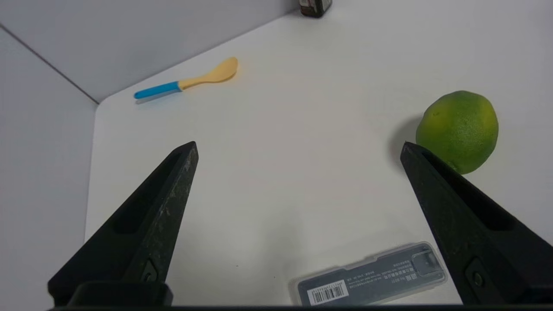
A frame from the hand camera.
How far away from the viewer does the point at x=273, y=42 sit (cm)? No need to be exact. Around 44 centimeters.
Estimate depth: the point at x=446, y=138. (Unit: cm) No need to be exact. Around 23 centimeters.
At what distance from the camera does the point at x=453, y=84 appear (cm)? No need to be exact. Around 32 centimeters.
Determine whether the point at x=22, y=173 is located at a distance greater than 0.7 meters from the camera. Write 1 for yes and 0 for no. 0
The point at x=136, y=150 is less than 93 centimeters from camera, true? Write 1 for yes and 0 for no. 1
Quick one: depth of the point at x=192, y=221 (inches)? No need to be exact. Around 13 inches.
